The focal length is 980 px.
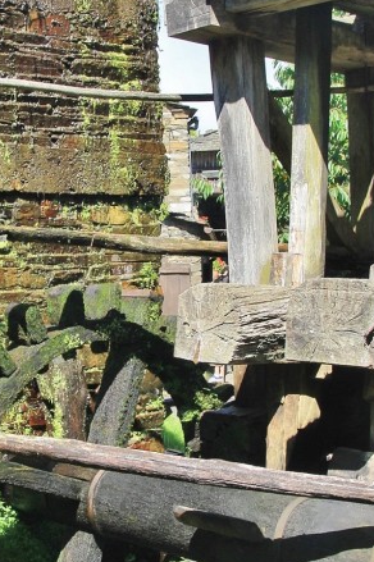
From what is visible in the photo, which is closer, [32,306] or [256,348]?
[256,348]

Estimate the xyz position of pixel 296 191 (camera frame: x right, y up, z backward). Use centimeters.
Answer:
(53, 44, -482)

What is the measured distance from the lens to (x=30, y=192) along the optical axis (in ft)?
23.3

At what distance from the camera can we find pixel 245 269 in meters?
4.93

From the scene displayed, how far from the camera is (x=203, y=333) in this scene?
457cm

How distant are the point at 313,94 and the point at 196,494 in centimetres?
201

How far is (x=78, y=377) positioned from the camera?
5739 mm

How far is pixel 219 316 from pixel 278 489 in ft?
3.51

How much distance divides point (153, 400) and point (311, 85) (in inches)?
141

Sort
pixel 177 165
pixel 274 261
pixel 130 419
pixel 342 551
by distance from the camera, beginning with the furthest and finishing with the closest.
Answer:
pixel 177 165 > pixel 130 419 > pixel 274 261 > pixel 342 551

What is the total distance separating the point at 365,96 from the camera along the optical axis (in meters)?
6.07

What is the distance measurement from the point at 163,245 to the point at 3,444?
1.61m

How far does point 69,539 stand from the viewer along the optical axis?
17.3 feet

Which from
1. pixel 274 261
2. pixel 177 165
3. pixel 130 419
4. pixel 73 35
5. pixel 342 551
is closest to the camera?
pixel 342 551

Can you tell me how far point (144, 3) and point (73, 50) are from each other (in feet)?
2.86

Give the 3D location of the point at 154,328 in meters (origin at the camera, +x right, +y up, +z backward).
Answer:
(-0.20, -0.29, -5.95)

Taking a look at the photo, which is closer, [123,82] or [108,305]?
[108,305]

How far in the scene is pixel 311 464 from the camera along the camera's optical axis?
5.39 m

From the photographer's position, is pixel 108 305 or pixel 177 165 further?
pixel 177 165

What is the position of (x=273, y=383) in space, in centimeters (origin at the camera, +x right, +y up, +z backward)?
(46, -54, -524)

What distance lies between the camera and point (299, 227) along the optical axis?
4824 millimetres

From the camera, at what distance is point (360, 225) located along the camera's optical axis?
5760 millimetres

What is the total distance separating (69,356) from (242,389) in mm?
1112
